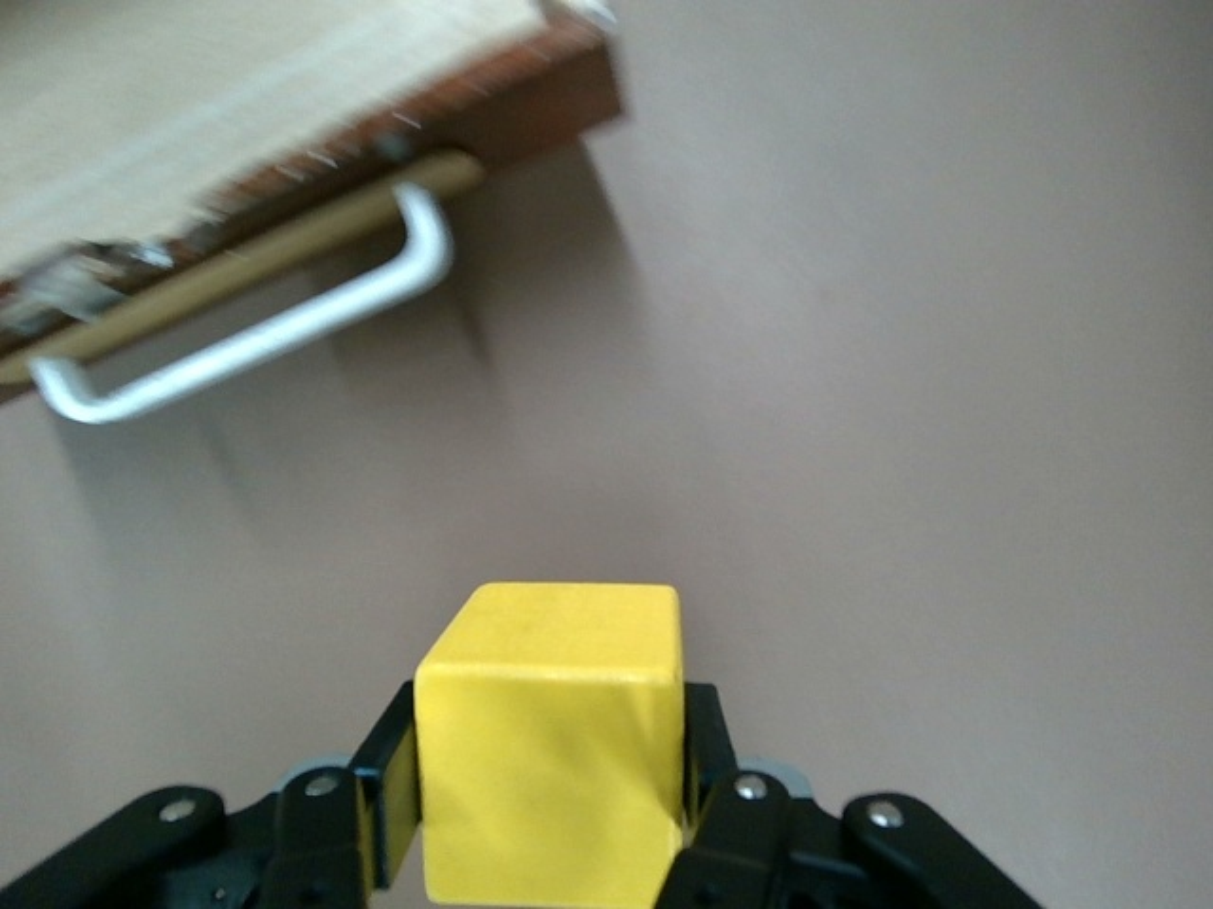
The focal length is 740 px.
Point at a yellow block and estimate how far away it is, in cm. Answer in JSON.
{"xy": [550, 686], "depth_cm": 12.7}
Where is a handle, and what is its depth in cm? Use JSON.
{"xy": [423, 260], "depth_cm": 25.9}
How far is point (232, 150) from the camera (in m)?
0.289
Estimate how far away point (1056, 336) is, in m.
0.368
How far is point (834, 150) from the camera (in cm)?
37.5
